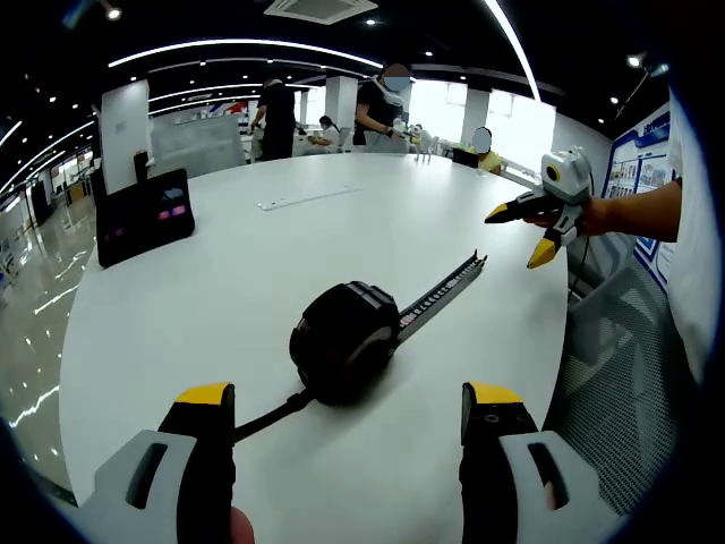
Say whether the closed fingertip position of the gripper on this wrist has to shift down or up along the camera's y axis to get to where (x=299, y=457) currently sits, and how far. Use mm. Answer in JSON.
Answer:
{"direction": "down", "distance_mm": 77}

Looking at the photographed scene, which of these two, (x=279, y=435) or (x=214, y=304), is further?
(x=214, y=304)

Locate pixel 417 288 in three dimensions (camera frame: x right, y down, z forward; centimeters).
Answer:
(8.1, 1.7, 31.8)

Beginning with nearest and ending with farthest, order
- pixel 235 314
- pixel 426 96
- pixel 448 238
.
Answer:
pixel 235 314 < pixel 448 238 < pixel 426 96

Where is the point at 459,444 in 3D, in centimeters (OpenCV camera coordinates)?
(8.7, 14.4, 15.3)

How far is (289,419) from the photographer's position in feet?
0.53

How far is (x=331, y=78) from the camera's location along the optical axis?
478.5 centimetres

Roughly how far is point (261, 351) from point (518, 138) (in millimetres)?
5888

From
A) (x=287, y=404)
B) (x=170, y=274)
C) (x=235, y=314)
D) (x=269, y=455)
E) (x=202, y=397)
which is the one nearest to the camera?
(x=202, y=397)

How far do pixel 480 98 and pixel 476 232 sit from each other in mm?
5744

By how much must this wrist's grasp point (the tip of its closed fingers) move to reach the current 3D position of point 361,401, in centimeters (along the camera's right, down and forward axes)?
(0.1, 4.8, 6.8)

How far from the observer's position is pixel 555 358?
21.6 centimetres

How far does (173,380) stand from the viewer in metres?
0.17

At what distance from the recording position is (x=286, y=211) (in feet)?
1.64

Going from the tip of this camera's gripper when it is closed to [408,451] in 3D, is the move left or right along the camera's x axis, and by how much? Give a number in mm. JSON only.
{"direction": "right", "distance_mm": 37}

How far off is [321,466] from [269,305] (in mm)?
188

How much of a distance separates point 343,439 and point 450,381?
11.5 cm

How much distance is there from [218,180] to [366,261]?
0.73 metres

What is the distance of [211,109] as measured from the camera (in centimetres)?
438.7

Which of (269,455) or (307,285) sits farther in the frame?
(307,285)

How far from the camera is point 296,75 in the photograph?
15.230ft

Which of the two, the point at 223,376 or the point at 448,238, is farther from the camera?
the point at 448,238

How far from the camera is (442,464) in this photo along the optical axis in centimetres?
14.0

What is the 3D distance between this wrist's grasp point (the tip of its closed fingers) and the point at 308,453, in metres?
0.09

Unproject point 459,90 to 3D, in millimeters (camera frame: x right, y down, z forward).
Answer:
(2406, -4367, 4007)

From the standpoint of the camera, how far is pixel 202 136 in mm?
852

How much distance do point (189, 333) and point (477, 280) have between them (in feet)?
1.32
